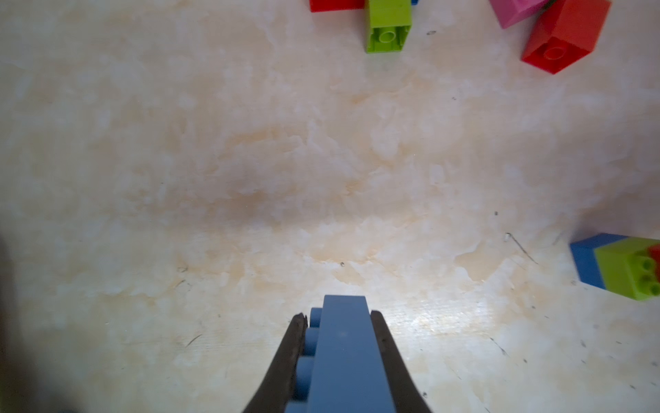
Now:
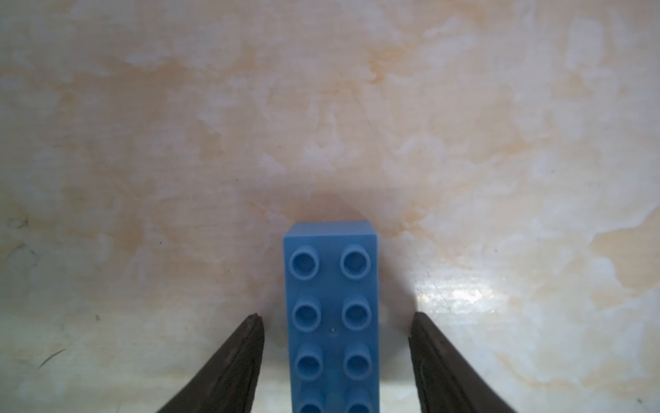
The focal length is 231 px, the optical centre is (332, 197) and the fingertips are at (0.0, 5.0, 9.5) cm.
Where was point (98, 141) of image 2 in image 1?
[224, 228]
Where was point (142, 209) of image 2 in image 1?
[243, 258]
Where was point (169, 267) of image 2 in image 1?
[256, 286]
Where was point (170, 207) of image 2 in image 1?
[258, 256]
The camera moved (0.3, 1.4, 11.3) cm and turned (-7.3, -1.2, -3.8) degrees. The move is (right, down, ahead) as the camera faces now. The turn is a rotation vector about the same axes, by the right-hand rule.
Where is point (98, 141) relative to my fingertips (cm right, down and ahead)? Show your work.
Same point in image 1: (224, 228)
Lens distortion: small
Without the rotation = (224, 228) rotated by (7.3, 1.2, 3.8) degrees = (230, 191)
Shift in x = 230 - 98 = 132 px
Pixels from centre = 230 - 332 = -102 px
Depth = (focal length * move right - pixels from centre * move ahead) / shift = (231 * 0.3 - (-102) * 11.3) / 132 = (69.3 - (-1152.6)) / 132 = 1221.9 / 132 = 9.3 cm
Right of the camera = (x - centre x) * depth / focal length = (98 - 332) * 9.3 / 231 = -9.4 cm
Down from the camera = (y - centre y) * depth / focal length = (141 - 197) * 9.3 / 231 = -2.3 cm
From the fingertips = (right, down, depth) - fingertips = (-9.4, -2.3, 9.3) - (0.0, 5.0, 9.5) = (-9.4, -7.3, -0.2) cm
Between the fingers? no
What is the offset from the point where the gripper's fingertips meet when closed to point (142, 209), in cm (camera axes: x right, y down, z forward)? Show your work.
Same point in image 1: (243, 258)
Lens distortion: small
Without the rotation = (243, 258) rotated by (7.3, 1.2, 3.8) degrees = (248, 221)
Shift in x = 248 - 142 = 106 px
Pixels from centre = 248 - 332 = -84 px
Depth = (focal length * move right - pixels from centre * move ahead) / shift = (231 * 0.3 - (-84) * 11.3) / 106 = (69.3 - (-949.2)) / 106 = 1018.5 / 106 = 9.6 cm
Right of the camera = (x - centre x) * depth / focal length = (142 - 332) * 9.6 / 231 = -7.9 cm
Down from the camera = (y - centre y) * depth / focal length = (209 - 197) * 9.6 / 231 = 0.5 cm
From the fingertips = (right, down, depth) - fingertips = (-7.9, 0.5, 9.6) - (0.0, 5.0, 9.5) = (-7.9, -4.5, 0.1) cm
Between the fingers? no
